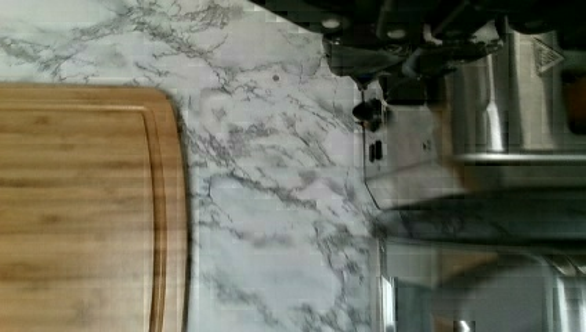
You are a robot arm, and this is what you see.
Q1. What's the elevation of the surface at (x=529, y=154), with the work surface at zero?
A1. Approx. 0.181 meters.

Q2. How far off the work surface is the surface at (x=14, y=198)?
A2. Approx. 0.018 meters.

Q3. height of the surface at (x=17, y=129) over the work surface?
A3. Approx. 0.018 meters.

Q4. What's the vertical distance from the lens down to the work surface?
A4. Approx. 0.392 meters.

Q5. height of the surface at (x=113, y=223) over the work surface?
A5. Approx. 0.018 meters.

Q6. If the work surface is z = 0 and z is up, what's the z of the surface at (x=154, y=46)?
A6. Approx. 0.000 meters.

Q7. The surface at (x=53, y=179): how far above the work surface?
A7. Approx. 0.018 meters.

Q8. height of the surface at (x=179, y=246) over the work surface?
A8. Approx. 0.018 meters.

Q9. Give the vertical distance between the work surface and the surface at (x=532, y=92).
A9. Approx. 0.182 meters.

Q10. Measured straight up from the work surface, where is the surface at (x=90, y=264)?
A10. Approx. 0.018 meters.

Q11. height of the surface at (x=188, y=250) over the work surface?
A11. Approx. 0.000 meters.

